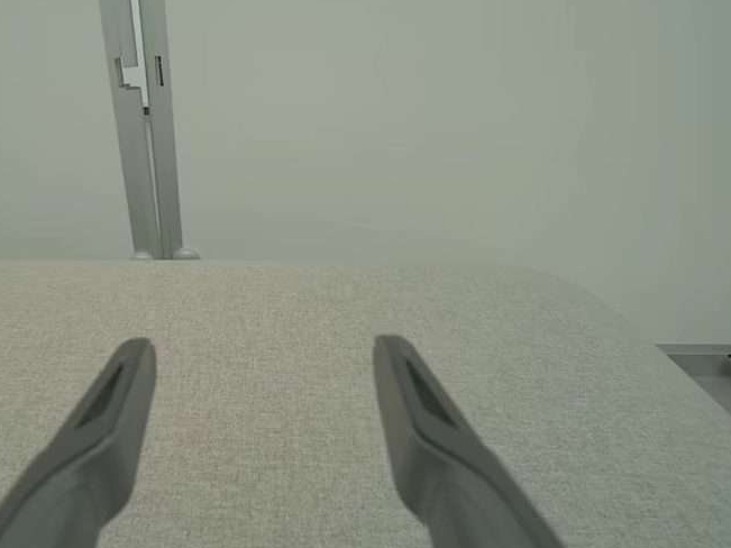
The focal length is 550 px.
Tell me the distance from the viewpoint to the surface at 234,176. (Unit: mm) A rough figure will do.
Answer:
722 millimeters
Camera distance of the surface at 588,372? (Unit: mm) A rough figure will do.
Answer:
365 millimeters
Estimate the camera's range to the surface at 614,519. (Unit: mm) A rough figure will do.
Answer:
261 millimeters
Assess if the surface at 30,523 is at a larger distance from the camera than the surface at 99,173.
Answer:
no
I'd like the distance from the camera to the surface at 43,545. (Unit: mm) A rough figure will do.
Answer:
57 millimeters
